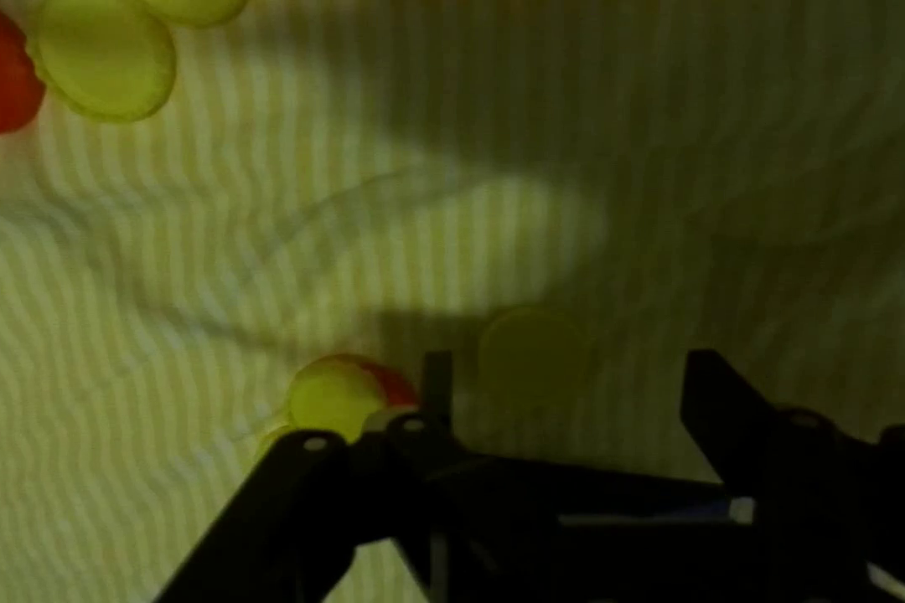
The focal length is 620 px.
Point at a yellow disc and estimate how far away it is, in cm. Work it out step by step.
Position in the image: (100, 44)
Edge pixels: (33, 61), (175, 61)
Span in pixels = 175 − 33 = 142 px
Physical span ≈ 3.4 cm
Distance from the camera = focal length × physical span / span in pixels = 620 × 3.4 / 142 = 14.8 cm
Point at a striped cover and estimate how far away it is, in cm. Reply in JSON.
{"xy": [685, 168], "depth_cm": 15.4}
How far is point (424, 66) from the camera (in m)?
0.150
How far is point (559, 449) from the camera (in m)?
0.198
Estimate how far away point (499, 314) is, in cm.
17.9
